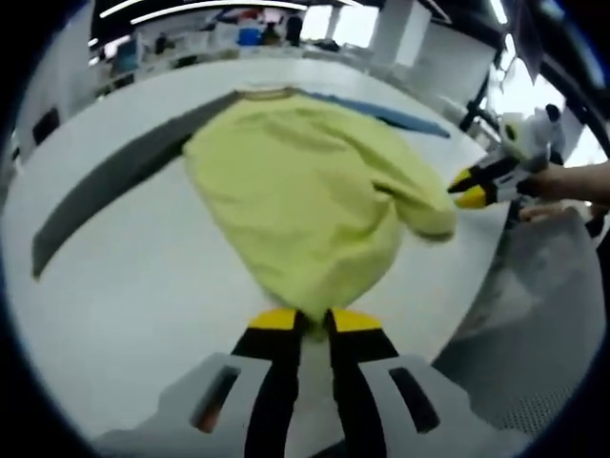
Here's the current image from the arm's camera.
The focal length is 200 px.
<question>I'd like the distance from the camera to point (228, 137). Answer in m.</question>
<answer>0.225 m</answer>
<question>Depth of point (442, 234) from the viewer? Answer in m.</question>
<answer>0.195 m</answer>
<question>Tell me: point (407, 156) or point (408, 326), which is nearer the camera?</question>
<answer>point (408, 326)</answer>
<question>In terms of depth, which comes first from the camera: point (376, 222) or point (225, 131)?</question>
<answer>point (376, 222)</answer>
<question>Say the depth of point (187, 198). Answer in m.</question>
<answer>0.159 m</answer>
<question>distance point (407, 156) and point (408, 326)
Answer in m.</question>
<answer>0.258 m</answer>
